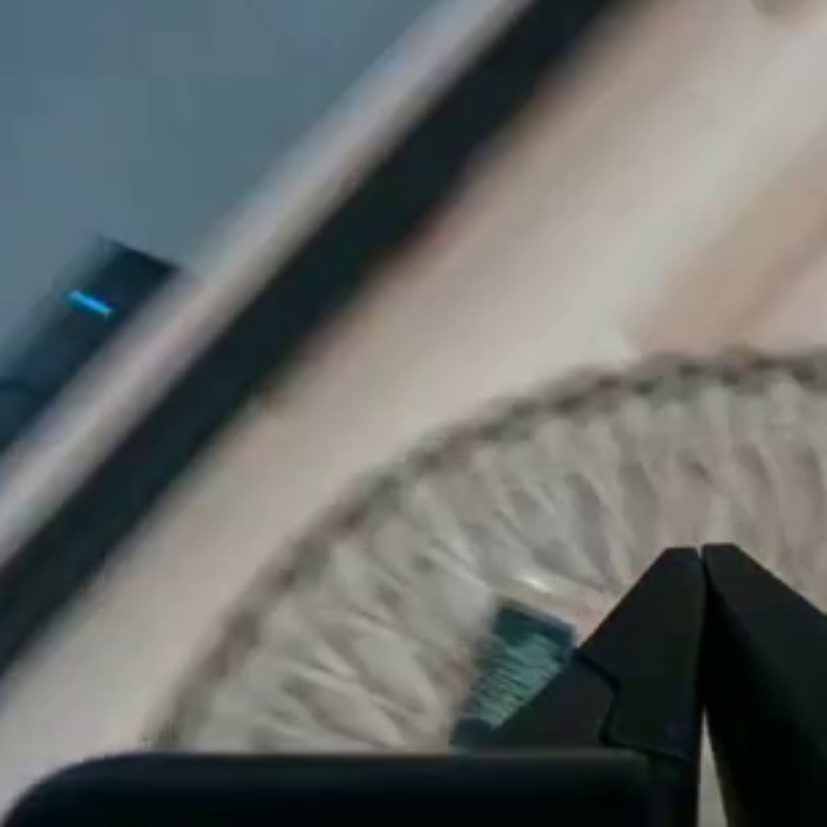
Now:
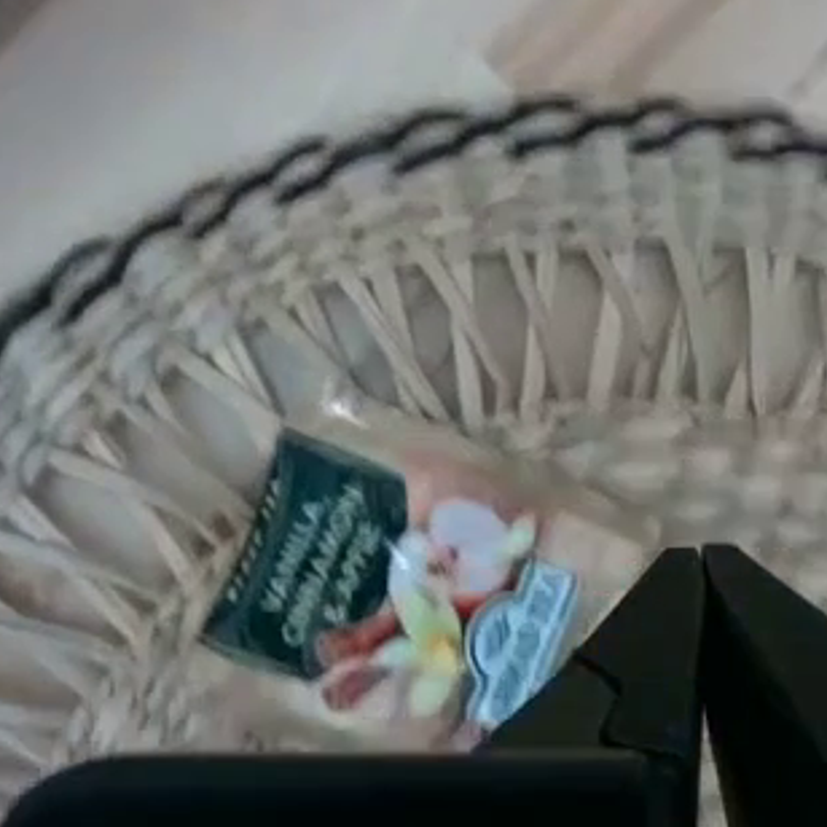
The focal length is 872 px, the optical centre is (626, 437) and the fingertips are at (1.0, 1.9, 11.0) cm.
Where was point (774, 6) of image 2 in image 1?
out of view
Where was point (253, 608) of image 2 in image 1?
[476, 724]
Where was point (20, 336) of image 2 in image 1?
[333, 538]
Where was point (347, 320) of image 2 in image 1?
[535, 517]
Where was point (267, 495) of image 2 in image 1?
[487, 643]
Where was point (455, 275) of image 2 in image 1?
[607, 482]
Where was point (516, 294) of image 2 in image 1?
[652, 493]
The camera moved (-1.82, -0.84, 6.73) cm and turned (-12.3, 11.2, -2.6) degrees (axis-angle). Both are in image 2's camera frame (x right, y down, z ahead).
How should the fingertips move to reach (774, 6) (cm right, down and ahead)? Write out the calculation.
Same point in image 1: out of view, so can't triangulate
Depth ≈ 19.0 cm
Right of the camera = (x − centre x) × depth ÷ focal length = (774 − 626) × 19.0 ÷ 872 = 3.2 cm
Down from the camera = (y − centre y) × depth ÷ focal length = (6 − 437) × 19.0 ÷ 872 = -9.4 cm
Offset = (right, down, depth) − fingertips = (3.2, -9.4, 19.0) − (1.0, 1.9, 11.0) = (2.2, -11.3, 8.0) cm
Between the fingers? no
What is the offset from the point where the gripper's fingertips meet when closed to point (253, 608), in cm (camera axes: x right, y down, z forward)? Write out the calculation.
Same point in image 1: (476, 724)
Lens distortion: small
Without the rotation = (476, 724) rotated by (12.3, -11.2, 2.6) degrees = (294, 526)
Disparity in y = 526 − 608 = -82 px
Pixels from centre = 526 − 437 = 89 px
Depth = (focal length × move down − pixels from centre × move ahead) ÷ disparity = (872 × (-0.84) − 89 × 6.73) ÷ (-82) = (-732.48 − 598.97) ÷ (-82) = -1331.45 ÷ (-82) = 16.2 cm
Right of the camera = (x − centre x) × depth ÷ focal length = (253 − 626) × 16.2 ÷ 872 = -6.9 cm
Down from the camera = (y − centre y) × depth ÷ focal length = (608 − 437) × 16.2 ÷ 872 = 3.2 cm
Offset = (right, down, depth) − fingertips = (-6.9, 3.2, 16.2) − (1.0, 1.9, 11.0) = (-7.9, 1.3, 5.2) cm
Between the fingers? no
